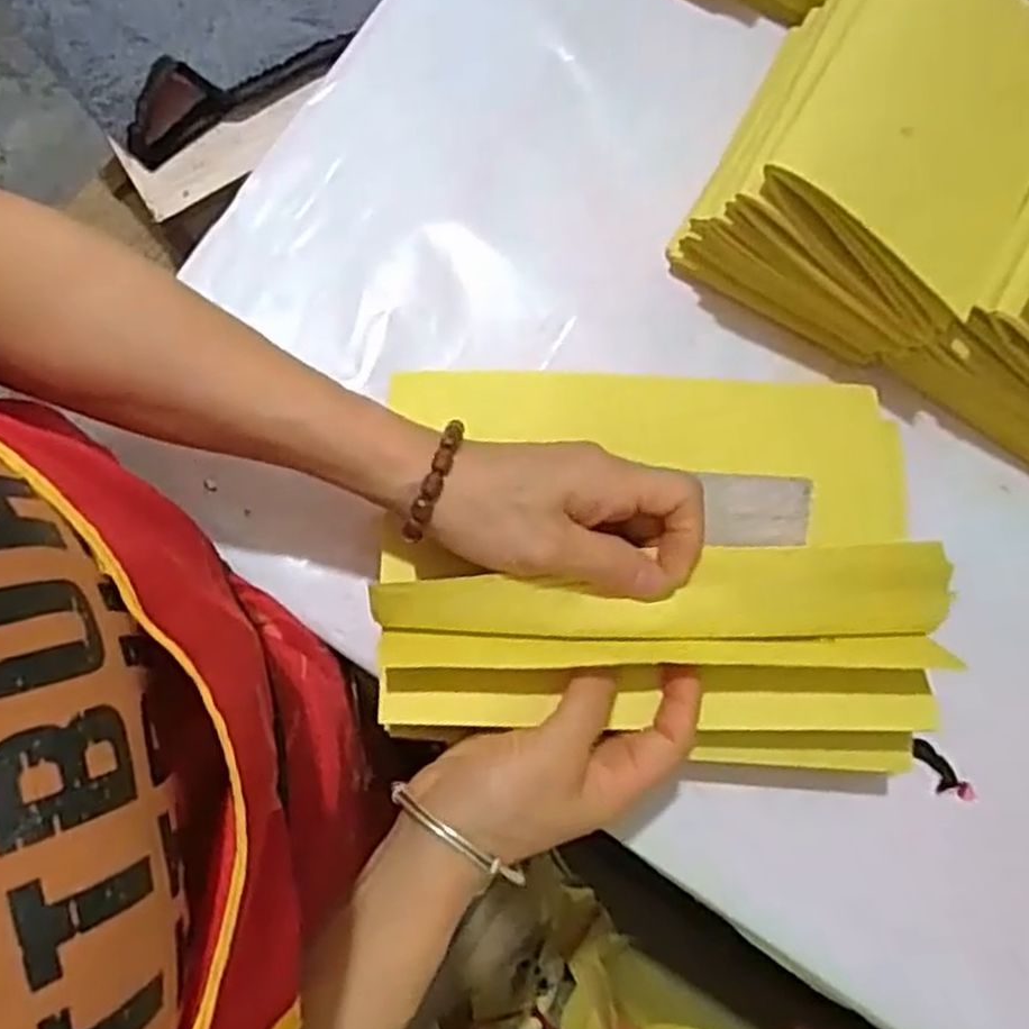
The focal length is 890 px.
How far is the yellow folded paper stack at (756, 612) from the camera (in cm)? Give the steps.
Edge pixels: (378, 560), (952, 590)
Physical size: about 24.4 cm
Apparent size = sqrt((952 - 378)^2 + (590 - 560)^2) = 575 px
Distance = focal length * physical size / apparent size = 890 * 24.4 / 575 = 37.8 cm
